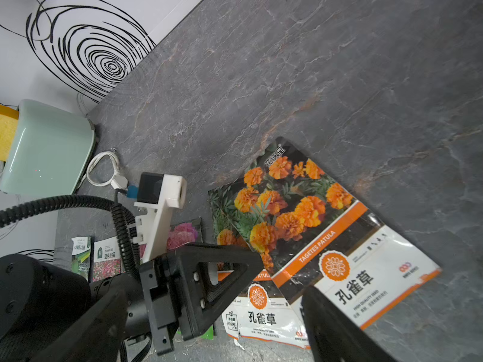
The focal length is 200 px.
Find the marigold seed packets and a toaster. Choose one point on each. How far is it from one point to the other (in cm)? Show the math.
Marigold seed packets: at (324, 225), depth ≈ 20.2 cm
Toaster: at (47, 150), depth ≈ 49.4 cm
Offset across the image ≈ 52.9 cm
Depth offset = 49.4 − 20.2 = 29.2 cm
Distance = √(offset across the image² + depth offset²) = √(52.9² + 29.2²) = 60.4 cm
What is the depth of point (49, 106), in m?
0.517
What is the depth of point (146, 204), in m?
0.207
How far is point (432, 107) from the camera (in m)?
0.168
